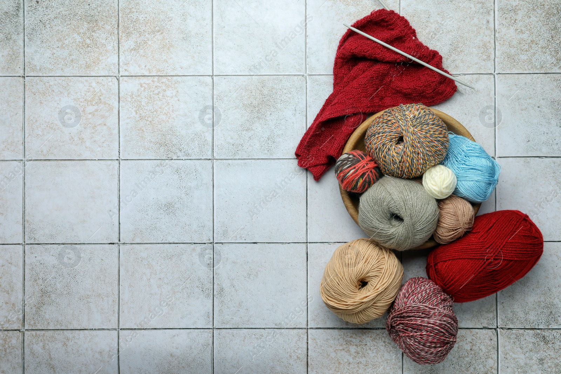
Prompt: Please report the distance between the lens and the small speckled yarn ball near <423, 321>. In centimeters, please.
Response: 56.1

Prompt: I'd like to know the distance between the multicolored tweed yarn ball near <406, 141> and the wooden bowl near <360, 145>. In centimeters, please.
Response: 7.6

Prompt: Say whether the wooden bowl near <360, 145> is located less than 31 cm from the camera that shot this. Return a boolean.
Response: false

